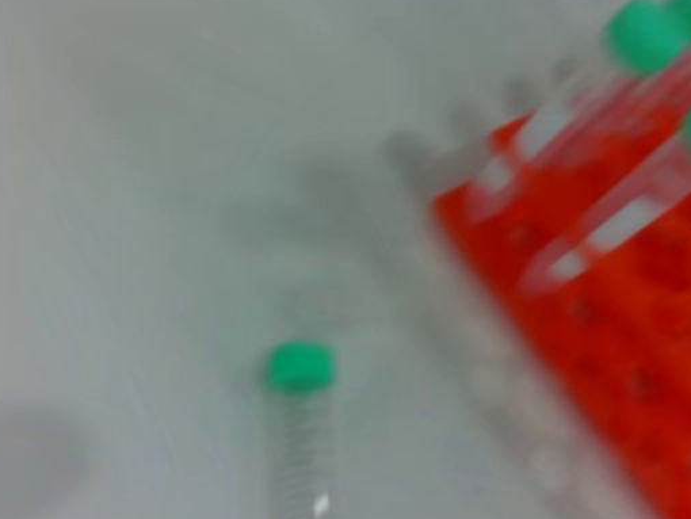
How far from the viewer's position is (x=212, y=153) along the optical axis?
0.307 metres

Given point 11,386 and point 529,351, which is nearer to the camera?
point 11,386

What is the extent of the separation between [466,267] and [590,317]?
0.054 metres

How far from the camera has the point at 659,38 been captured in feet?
0.771

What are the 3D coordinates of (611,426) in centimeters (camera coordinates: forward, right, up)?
(29.8, 9.6, -6.1)

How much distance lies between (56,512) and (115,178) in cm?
11.3

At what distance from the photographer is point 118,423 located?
0.819 ft

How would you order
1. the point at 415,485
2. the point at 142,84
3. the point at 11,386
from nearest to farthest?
the point at 11,386 → the point at 415,485 → the point at 142,84

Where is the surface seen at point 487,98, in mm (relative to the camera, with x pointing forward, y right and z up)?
(375, 64, 73)

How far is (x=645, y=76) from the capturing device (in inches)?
9.74

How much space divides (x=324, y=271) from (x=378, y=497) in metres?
0.082

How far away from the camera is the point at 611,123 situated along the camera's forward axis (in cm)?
28.6

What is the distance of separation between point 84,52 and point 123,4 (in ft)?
0.096

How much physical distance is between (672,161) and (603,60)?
0.119ft

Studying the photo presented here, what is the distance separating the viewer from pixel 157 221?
286mm

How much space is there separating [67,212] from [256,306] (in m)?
0.069

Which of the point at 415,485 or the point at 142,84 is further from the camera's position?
the point at 142,84

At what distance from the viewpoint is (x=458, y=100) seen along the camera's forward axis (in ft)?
1.207

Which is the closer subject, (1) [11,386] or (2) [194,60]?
(1) [11,386]

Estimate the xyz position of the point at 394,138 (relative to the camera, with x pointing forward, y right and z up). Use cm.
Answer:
(34.4, 2.1, 5.0)

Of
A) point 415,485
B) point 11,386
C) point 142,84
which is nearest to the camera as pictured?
point 11,386

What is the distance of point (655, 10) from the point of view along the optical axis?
0.782 feet

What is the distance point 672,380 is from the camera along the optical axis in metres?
0.274
